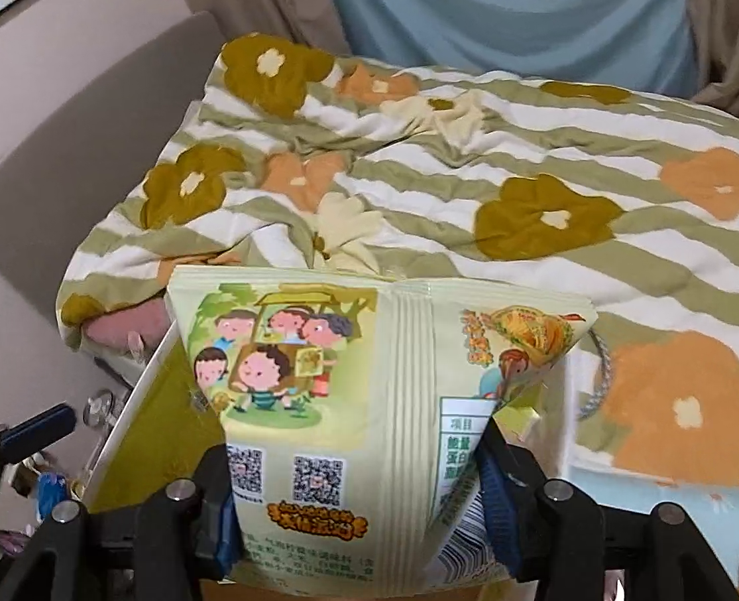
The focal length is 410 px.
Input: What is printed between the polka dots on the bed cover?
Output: The bed cover does not have polka dots; it has stripes with large flowers.
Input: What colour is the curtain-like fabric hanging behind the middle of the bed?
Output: The fabric behind the middle of the bed is blue.
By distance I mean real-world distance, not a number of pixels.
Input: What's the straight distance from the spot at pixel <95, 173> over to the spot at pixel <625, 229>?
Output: 1.206 m.
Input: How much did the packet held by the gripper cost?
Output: The photo does not show its price.
